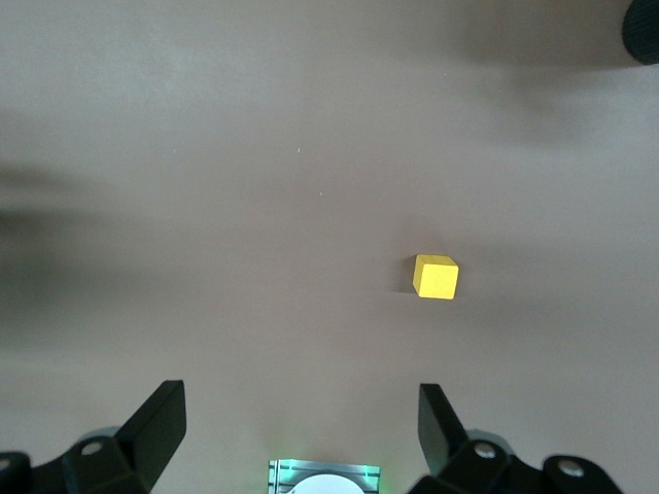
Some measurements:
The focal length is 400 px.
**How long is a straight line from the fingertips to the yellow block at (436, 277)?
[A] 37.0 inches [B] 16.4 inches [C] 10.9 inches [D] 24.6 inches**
B

